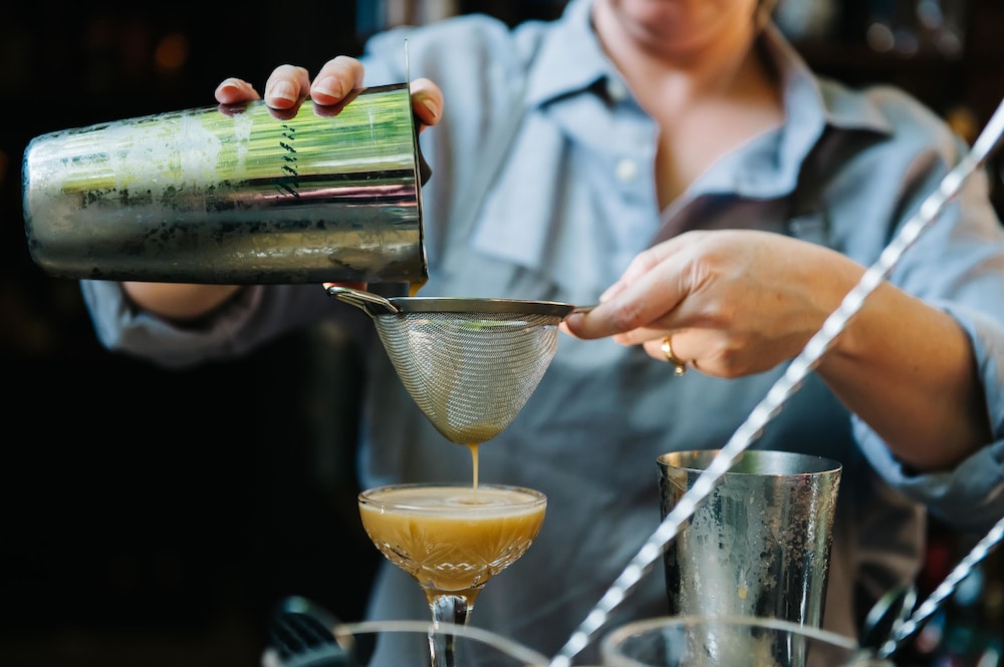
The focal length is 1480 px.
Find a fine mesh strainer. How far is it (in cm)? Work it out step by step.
Pixel: (465, 355)
Endpoints: (328, 293), (541, 375)
Span in the image = sqrt((541 - 328)^2 + (375 - 293)^2) = 228 px
Actual span: about 10.5 cm
Distance from the camera = focal length * actual span / span in the image = 1480 * 10.5 / 228 = 68.2 cm
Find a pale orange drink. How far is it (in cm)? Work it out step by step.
Pixel: (453, 532)
Endpoints: (366, 532), (535, 534)
Span in the image = sqrt((535 - 366)^2 + (534 - 532)^2) = 169 px
Actual span: about 7.1 cm
Distance from the camera = focal length * actual span / span in the image = 1480 * 7.1 / 169 = 62.2 cm
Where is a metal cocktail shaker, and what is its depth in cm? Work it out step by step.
Pixel: (233, 195)
Endpoints: (25, 204), (423, 183)
Span in the image = sqrt((423 - 25)^2 + (204 - 183)^2) = 399 px
Actual span: about 16.8 cm
Distance from the camera = focal length * actual span / span in the image = 1480 * 16.8 / 399 = 62.3 cm
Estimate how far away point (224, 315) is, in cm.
85.7
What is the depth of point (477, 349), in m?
0.672
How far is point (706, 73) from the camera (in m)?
0.965
